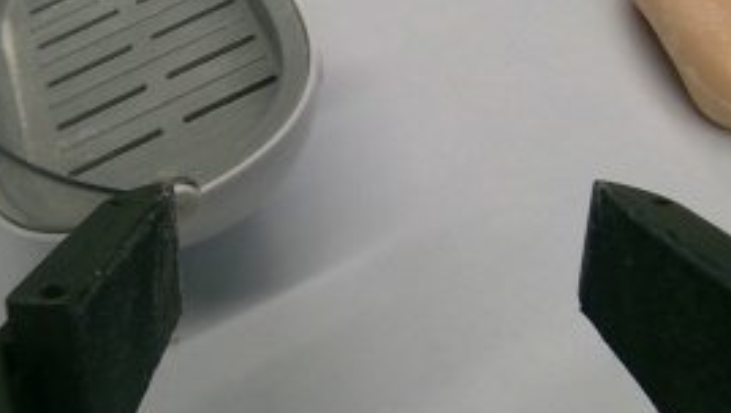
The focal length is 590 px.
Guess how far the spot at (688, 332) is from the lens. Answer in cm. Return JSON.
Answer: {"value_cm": 7.8}
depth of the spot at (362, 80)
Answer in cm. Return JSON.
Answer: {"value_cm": 20.8}
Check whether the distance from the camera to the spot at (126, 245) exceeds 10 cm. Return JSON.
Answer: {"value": false}
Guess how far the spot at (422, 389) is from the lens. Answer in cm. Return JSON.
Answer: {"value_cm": 15.3}
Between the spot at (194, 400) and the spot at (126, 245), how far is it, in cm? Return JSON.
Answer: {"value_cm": 8.1}
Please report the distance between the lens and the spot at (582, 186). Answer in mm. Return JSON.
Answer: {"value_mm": 194}
